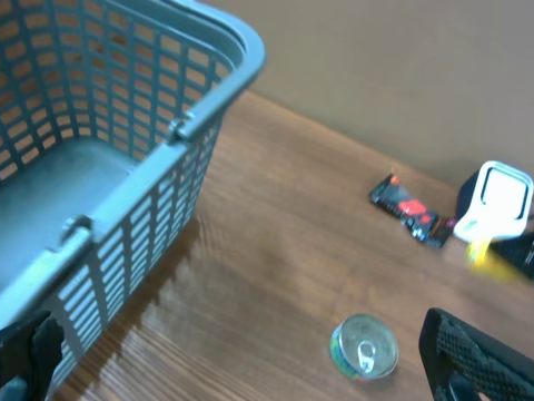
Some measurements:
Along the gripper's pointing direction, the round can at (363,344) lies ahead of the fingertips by 9.6 inches.
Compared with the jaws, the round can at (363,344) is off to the right.
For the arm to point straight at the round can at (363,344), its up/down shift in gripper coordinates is 10.8 inches down.
